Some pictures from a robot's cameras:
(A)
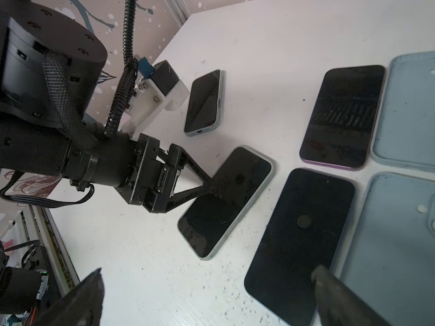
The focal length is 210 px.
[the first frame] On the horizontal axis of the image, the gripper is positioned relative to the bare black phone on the left.
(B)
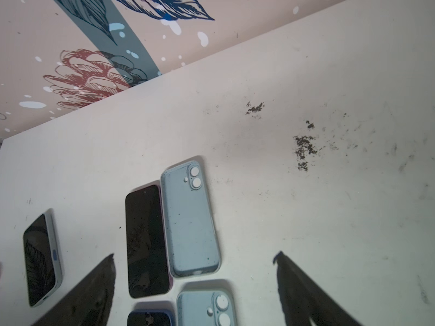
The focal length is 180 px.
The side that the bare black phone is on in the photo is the left.
